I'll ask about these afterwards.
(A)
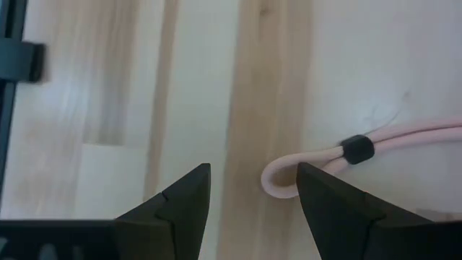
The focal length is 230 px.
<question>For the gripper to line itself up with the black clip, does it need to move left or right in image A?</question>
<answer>Left</answer>
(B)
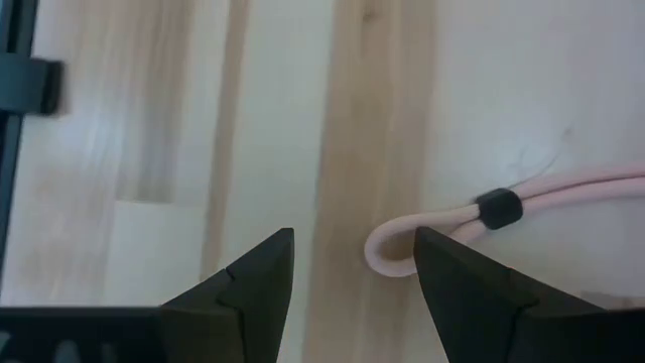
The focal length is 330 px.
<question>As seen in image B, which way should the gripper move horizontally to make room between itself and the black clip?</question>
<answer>Right</answer>
